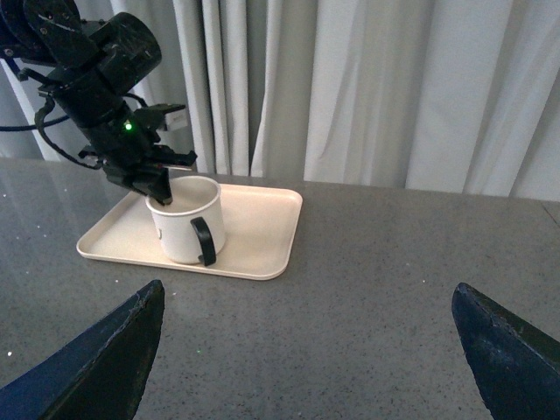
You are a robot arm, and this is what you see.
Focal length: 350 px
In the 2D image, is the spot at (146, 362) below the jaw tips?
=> yes
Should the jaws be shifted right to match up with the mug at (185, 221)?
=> no
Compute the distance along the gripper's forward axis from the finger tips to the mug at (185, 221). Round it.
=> about 28 centimetres
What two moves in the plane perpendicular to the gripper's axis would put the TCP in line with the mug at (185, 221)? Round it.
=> left by 12 centimetres, down by 15 centimetres
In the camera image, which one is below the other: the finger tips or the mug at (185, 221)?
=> the finger tips
